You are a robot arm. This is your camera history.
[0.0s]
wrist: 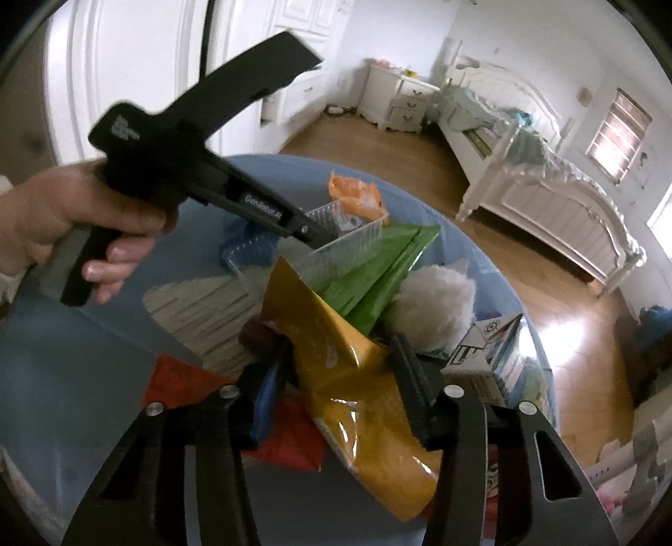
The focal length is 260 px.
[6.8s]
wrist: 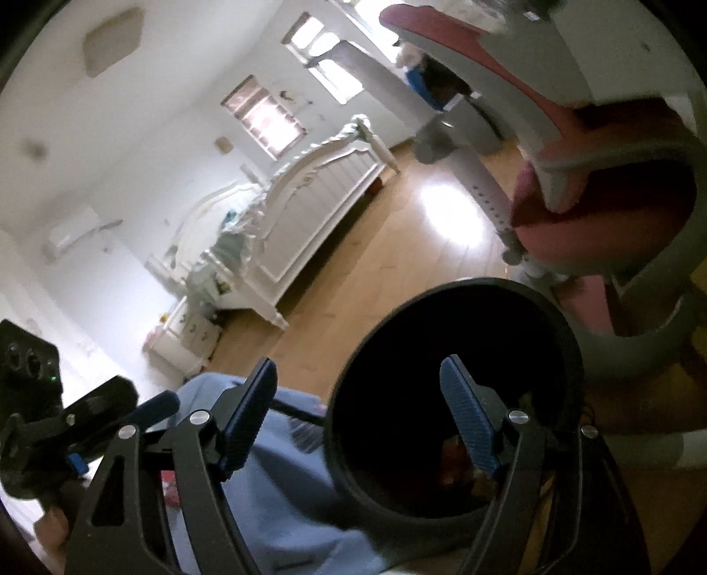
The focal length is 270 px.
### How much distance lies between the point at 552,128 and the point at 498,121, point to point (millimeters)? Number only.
103

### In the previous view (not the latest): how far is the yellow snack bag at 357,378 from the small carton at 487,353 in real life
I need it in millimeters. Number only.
66

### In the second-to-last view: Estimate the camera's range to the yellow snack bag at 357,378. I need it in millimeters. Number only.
106

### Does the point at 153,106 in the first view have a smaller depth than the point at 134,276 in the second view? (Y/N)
Y

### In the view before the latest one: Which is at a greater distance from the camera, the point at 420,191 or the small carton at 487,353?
point at 420,191

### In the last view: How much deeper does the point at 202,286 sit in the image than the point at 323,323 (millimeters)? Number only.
971

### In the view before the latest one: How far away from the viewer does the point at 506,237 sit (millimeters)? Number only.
1456

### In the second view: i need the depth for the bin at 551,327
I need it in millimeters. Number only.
198

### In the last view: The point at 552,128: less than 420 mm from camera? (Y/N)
Y

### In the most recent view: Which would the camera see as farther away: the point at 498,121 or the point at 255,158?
point at 255,158

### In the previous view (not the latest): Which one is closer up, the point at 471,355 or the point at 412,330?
point at 471,355

